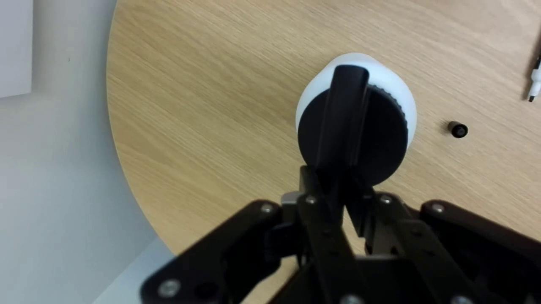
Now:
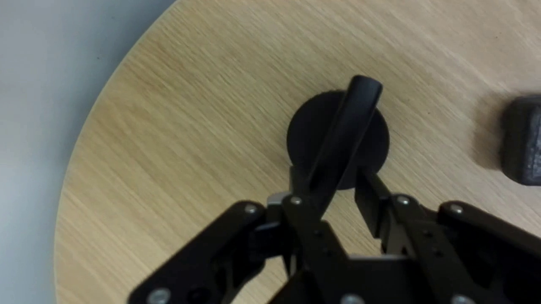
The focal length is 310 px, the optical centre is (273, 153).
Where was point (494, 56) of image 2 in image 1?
out of view
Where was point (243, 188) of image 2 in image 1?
[203, 34]
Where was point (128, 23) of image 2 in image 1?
out of view
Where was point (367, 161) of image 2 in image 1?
moved
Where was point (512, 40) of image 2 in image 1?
out of view
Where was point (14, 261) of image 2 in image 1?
[86, 126]
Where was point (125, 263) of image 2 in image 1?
[150, 108]
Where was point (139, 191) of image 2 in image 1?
[147, 56]
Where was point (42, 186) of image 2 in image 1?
[92, 71]
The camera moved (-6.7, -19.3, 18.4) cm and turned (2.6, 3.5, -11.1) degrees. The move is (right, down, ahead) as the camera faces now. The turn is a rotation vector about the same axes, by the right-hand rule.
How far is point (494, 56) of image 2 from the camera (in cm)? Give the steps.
Match in image 1: out of view, so can't triangulate
Estimated depth ≈ 18.9 cm
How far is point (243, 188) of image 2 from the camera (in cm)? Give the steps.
Match in image 1: (203, 34)
Lens distortion: small
Corrected for the turn = (203, 34) rotated by (-2.6, -3.5, 11.1) degrees = (207, 35)
Parallax in y = 35 - 188 = -153 px
Pixels from centre = 35 - 153 = -118 px
Depth = (focal length · move down - pixels from centre · move ahead) / parallax = (310 · (-19.3) - (-118) · 18.4) / (-153) = (-5983 - (-2171.2)) / (-153) = -3811.8 / (-153) = 24.9 cm
